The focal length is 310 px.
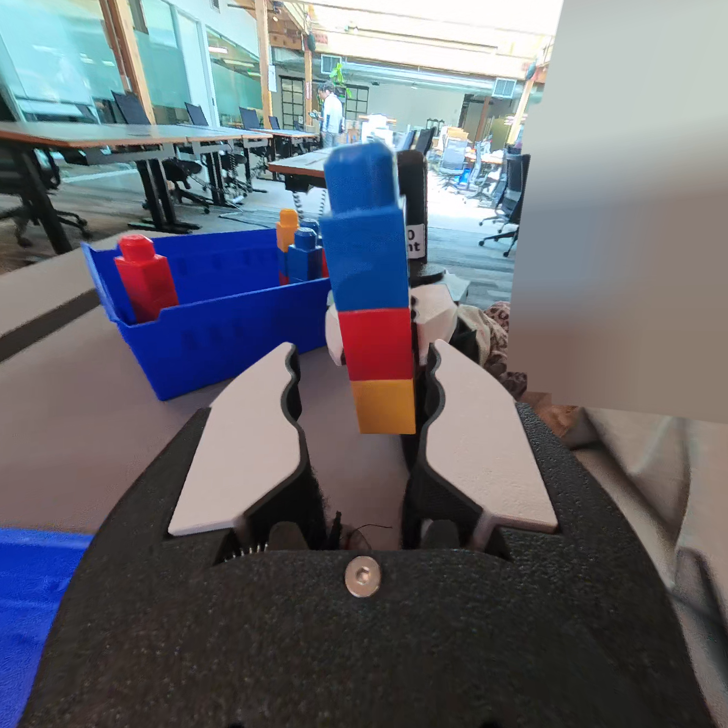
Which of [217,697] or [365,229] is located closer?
[217,697]

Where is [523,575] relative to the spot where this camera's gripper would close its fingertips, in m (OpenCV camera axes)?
(0.026, 0.043, -0.094)

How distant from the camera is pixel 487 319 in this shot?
1.095 feet

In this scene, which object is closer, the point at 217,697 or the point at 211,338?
the point at 217,697

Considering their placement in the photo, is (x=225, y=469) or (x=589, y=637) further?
(x=225, y=469)

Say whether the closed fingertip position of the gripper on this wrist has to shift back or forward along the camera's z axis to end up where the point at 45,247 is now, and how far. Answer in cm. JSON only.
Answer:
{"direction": "forward", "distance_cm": 214.2}

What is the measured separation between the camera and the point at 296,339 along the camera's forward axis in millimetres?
375

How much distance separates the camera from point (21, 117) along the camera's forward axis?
12.190 feet

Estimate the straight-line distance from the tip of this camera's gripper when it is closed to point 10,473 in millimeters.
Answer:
300

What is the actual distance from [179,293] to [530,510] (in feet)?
1.637

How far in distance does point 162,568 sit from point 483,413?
80 mm

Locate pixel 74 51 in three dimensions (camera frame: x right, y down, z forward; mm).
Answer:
(-3786, -4093, 3999)

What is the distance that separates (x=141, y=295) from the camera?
309mm

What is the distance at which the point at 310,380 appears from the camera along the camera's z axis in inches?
14.13

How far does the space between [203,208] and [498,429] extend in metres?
4.486

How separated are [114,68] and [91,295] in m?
6.688

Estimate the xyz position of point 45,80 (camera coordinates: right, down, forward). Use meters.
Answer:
(-3.941, -3.510, 3.777)

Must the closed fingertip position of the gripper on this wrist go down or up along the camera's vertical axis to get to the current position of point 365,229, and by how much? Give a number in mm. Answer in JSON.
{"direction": "up", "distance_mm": 39}

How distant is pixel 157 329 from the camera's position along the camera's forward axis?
26.1 centimetres

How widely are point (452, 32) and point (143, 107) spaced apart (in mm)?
4850

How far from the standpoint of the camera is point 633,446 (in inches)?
8.17

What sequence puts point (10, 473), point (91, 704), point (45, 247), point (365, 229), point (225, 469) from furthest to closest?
point (45, 247)
point (10, 473)
point (365, 229)
point (225, 469)
point (91, 704)

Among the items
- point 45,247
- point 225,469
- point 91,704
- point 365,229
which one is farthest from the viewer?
point 45,247

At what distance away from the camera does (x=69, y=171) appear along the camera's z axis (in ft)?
14.248

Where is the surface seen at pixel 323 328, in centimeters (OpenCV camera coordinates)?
(-5.2, -4.5, 39.3)

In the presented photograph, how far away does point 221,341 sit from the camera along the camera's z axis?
1.012 feet

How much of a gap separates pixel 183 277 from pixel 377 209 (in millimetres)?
424
